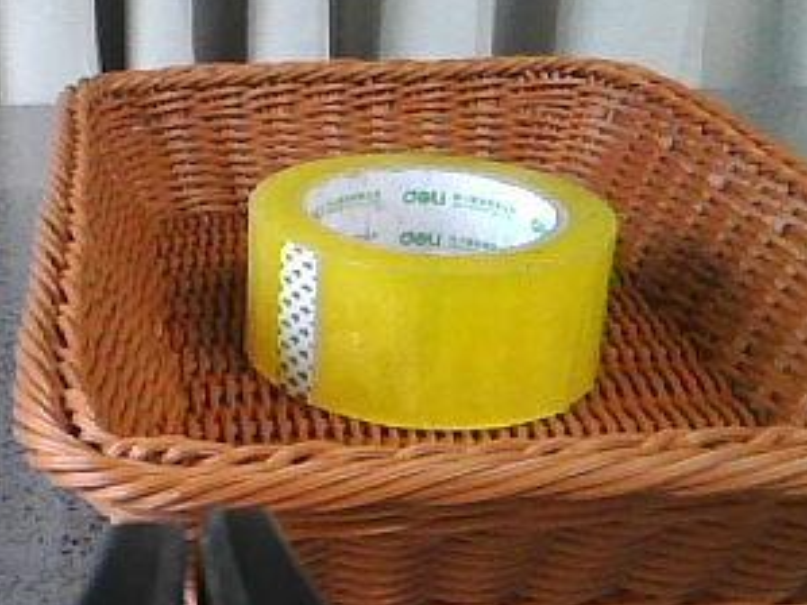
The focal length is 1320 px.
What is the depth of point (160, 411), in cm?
37.9
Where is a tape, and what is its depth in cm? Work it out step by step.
Pixel: (425, 287)
Endpoints: (250, 287), (606, 295)
Size in the image = √((606 − 250)² + (295 − 287)²) = 356 px
Actual size ≈ 10.5 cm
Depth = focal length × actual size / size in the image = 1320 × 10.5 / 356 = 38.9 cm
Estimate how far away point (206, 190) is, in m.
0.552
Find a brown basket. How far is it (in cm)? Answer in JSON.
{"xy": [738, 511], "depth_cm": 26.8}
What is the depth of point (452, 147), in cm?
55.7
